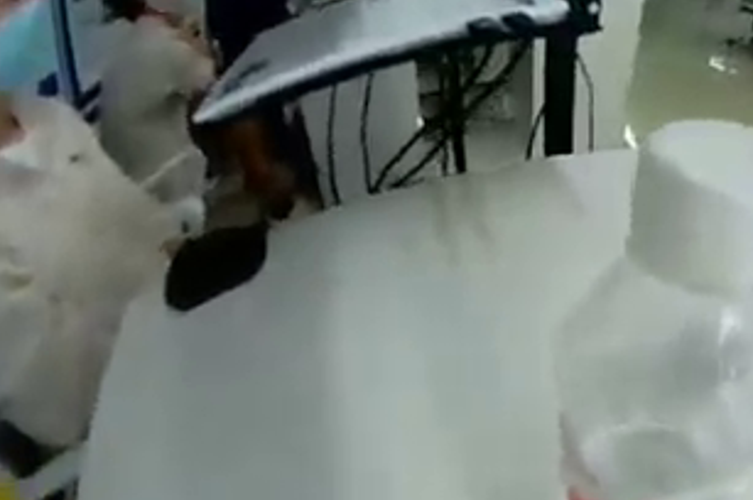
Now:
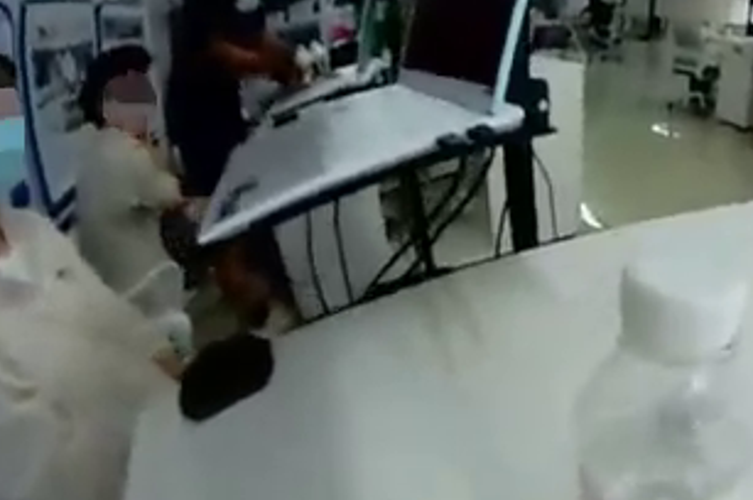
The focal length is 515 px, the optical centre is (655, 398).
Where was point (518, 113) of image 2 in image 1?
[562, 7]
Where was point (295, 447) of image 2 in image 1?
[274, 345]
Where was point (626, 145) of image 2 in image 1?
[680, 75]
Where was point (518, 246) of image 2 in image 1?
[549, 151]
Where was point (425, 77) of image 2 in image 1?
out of view
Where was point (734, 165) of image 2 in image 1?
out of view
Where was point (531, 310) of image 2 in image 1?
[551, 218]
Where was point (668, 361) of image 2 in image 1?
[693, 285]
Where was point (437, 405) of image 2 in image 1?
[432, 312]
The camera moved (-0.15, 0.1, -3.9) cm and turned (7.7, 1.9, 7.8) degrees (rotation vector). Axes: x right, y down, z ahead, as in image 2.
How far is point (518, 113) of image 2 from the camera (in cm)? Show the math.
In image 1: (562, 7)
Lens distortion: too large to triangulate
Estimated depth ≈ 35.0 cm
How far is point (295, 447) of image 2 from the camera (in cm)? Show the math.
In image 1: (274, 345)
Lens distortion: too large to triangulate
Estimated depth ≈ 28.9 cm
